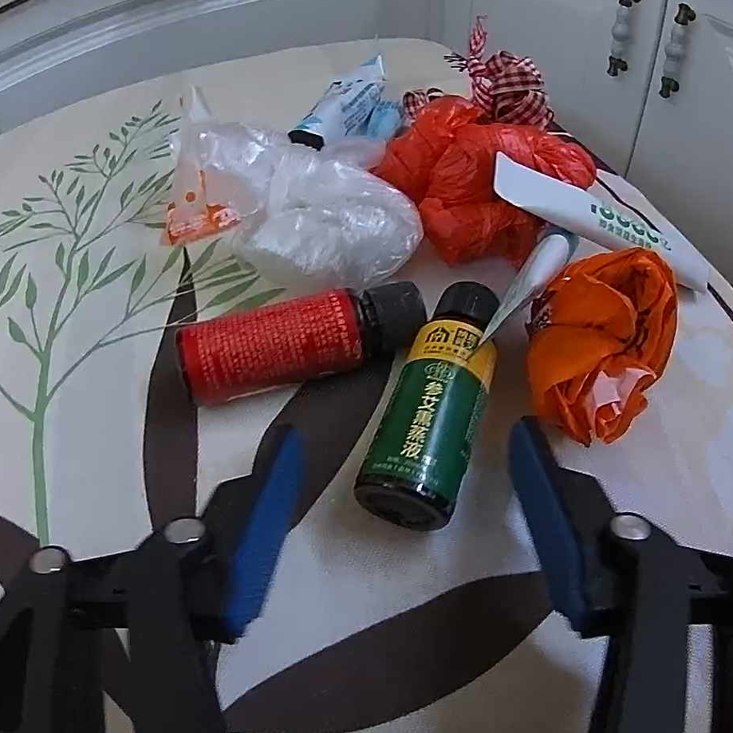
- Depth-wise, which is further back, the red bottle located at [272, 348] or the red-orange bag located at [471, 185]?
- The red-orange bag is the more distant one.
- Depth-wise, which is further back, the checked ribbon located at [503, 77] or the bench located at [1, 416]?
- The checked ribbon is the more distant one.
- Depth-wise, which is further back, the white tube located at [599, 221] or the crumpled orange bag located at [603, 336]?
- The white tube is the more distant one.
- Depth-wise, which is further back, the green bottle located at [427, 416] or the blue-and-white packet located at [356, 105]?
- The blue-and-white packet is the more distant one.
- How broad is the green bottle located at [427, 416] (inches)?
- It measures about 0.9 in.
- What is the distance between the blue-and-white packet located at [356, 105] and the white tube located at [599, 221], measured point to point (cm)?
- About 14.0 cm.
